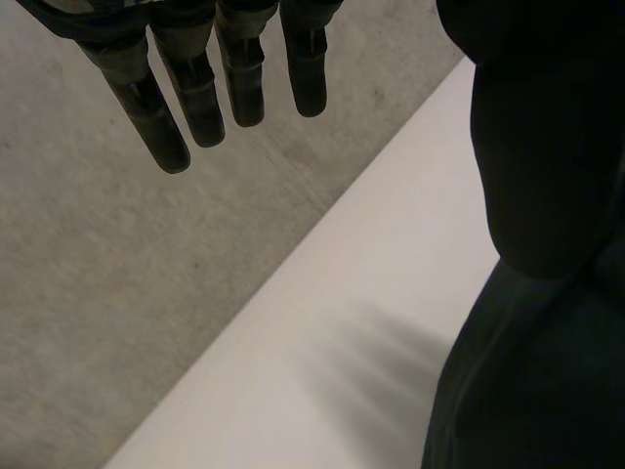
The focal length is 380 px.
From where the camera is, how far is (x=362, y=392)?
30.3 cm

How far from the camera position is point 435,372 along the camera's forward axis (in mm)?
268

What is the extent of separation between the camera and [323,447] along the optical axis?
0.289 m

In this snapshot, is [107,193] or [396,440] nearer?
[396,440]

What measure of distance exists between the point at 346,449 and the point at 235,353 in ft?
0.884

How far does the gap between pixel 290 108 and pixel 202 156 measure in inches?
6.29

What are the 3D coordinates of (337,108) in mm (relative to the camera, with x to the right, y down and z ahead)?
(40, -216, 643)

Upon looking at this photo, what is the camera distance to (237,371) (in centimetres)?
47.1

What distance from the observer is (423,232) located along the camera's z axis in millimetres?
407

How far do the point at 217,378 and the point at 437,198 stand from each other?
0.355 m

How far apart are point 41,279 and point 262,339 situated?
301mm

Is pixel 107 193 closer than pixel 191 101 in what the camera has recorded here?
No

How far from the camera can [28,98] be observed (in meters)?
0.473

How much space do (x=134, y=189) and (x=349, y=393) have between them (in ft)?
1.326

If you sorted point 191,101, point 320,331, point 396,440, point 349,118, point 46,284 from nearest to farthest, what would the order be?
point 191,101 < point 396,440 < point 320,331 < point 46,284 < point 349,118

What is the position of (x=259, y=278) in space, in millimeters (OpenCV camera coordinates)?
(-87, 66, 617)

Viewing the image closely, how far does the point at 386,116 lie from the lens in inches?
26.83

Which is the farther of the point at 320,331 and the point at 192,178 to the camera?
the point at 192,178

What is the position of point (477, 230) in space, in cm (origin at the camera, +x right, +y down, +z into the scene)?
(14.9, -0.7, 34.8)

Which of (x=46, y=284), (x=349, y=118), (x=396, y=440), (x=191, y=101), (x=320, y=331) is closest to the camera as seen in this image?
(x=191, y=101)

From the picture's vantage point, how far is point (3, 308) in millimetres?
485

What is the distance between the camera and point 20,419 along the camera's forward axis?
50.5cm

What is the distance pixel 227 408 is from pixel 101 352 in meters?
0.232
